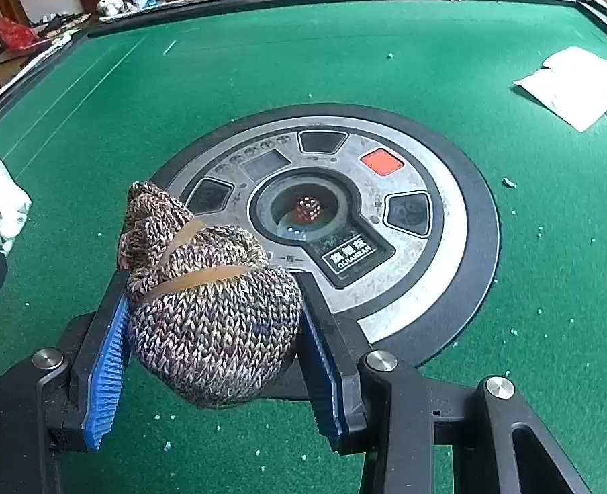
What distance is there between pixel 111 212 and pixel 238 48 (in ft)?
0.875

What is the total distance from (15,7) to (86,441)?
3221 mm

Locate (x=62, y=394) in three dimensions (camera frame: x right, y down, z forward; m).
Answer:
(-0.043, 0.030, 0.065)

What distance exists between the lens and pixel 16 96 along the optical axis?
0.424 metres

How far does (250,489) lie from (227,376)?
95mm

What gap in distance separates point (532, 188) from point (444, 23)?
0.282m

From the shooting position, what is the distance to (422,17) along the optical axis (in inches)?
17.03

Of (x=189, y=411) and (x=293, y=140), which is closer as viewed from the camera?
(x=189, y=411)

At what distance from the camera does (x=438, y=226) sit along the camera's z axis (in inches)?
8.95

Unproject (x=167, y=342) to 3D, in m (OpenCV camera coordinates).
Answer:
(-0.028, 0.021, 0.085)

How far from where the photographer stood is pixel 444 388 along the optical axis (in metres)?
0.083

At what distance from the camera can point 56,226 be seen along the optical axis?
0.258 metres

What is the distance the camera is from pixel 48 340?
197 mm

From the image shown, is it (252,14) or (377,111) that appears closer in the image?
(377,111)

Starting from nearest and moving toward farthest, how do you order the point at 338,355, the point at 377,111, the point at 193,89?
the point at 338,355, the point at 377,111, the point at 193,89

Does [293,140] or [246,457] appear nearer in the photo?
[246,457]

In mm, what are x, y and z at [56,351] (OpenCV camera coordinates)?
(-48, 23, 72)

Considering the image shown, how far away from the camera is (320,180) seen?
0.262 metres

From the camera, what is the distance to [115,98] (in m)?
0.382

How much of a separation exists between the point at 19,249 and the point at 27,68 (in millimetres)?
414

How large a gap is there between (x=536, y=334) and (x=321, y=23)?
41.7 centimetres

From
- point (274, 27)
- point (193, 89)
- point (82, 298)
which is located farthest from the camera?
point (274, 27)

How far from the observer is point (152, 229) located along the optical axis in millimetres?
111
